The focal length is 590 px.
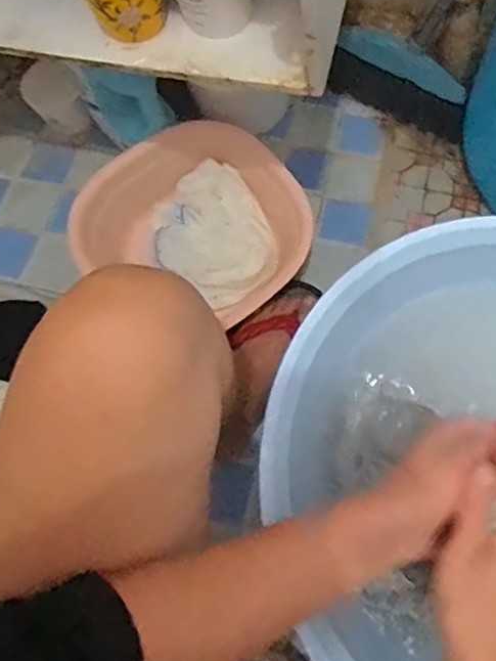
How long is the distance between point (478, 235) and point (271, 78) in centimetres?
23.5

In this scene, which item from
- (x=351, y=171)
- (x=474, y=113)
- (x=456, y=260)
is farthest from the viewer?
(x=351, y=171)

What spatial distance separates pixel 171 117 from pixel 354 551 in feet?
2.018

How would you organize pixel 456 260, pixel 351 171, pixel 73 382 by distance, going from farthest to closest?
pixel 351 171 > pixel 456 260 > pixel 73 382

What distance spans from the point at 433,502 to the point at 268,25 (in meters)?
0.440

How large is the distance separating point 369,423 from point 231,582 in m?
0.211

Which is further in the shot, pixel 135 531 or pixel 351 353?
pixel 351 353

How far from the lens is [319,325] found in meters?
0.495

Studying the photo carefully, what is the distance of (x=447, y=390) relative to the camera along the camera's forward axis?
1.982 ft

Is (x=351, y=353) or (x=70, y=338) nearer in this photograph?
(x=70, y=338)

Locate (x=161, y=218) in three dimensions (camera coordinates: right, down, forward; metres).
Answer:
(-0.116, -0.156, 0.817)

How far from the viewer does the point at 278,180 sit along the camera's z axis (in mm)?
772

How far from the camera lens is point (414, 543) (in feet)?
1.276

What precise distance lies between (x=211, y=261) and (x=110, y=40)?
33.6 centimetres

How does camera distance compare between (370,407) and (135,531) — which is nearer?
(135,531)

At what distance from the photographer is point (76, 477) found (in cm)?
36.3

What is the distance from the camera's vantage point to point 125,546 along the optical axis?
377mm

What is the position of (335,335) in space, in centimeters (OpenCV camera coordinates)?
(7.6, 0.2, 51.1)

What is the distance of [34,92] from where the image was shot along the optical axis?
86.3 cm

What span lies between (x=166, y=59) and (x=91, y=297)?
0.960 ft

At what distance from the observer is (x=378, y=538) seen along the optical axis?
38.5 cm

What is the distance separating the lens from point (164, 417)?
1.188 ft

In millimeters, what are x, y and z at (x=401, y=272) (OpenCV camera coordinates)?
(137, -52, 513)
